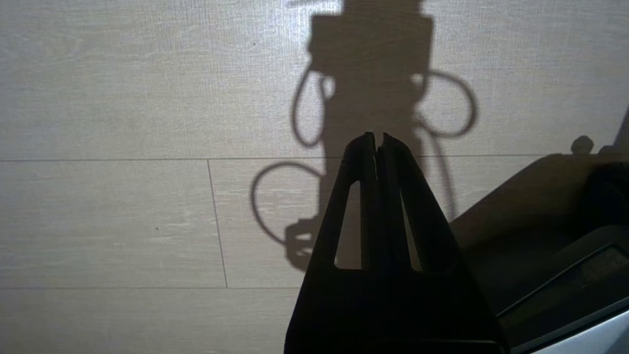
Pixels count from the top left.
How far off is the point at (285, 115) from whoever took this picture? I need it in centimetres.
Approximately 48.4 centimetres
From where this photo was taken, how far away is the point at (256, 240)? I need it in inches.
Approximately 21.9 inches
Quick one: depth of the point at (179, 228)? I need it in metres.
Approximately 0.557 metres
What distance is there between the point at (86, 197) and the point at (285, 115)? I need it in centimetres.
Approximately 28.7 centimetres
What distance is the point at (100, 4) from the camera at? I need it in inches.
Approximately 17.6 inches
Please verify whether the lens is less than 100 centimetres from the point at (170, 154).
Yep
